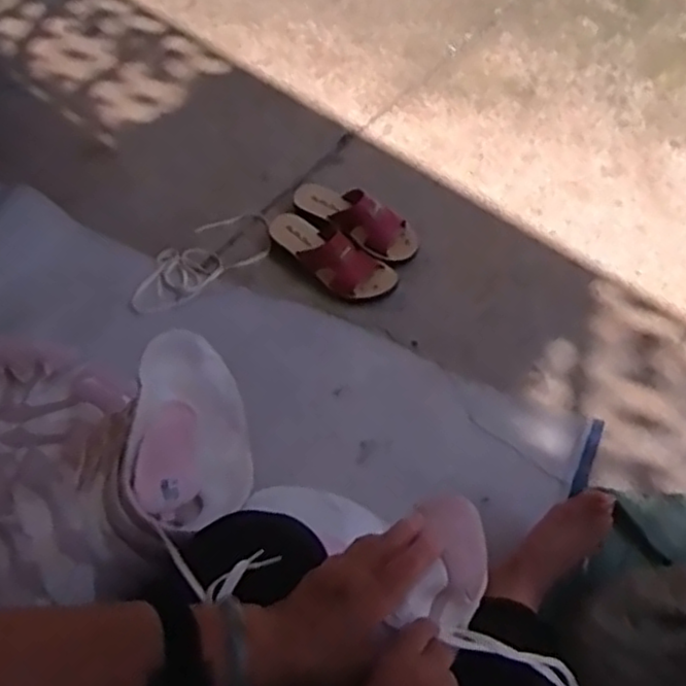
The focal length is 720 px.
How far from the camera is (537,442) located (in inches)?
39.41

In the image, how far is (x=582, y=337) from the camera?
3.660ft

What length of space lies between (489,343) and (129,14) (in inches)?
41.68

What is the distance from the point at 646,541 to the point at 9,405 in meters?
0.825

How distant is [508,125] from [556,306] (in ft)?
1.388

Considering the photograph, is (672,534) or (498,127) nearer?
(672,534)

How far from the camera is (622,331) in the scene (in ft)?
3.679

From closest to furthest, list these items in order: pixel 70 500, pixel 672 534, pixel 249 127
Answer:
pixel 70 500, pixel 672 534, pixel 249 127

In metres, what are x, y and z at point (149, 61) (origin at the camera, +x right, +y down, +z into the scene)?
(-0.388, -0.566, 1.440)

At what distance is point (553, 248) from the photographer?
3.913ft

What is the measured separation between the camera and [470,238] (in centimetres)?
118.9

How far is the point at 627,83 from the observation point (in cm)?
144.4

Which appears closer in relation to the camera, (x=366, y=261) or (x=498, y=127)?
(x=366, y=261)

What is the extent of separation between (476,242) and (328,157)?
0.323 m

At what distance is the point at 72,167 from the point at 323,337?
1.935 ft

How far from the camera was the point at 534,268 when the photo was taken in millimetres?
1170

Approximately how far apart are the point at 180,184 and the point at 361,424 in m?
0.589

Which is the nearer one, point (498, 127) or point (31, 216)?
point (31, 216)

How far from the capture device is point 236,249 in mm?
1189

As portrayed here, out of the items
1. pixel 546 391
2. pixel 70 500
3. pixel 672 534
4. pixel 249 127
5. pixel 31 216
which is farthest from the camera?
pixel 249 127

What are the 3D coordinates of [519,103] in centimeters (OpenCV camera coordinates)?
(34.4, -46.6, 139.7)

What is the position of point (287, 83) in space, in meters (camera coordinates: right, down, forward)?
(-0.110, -0.515, 1.426)

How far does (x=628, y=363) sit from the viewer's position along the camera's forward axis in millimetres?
1093
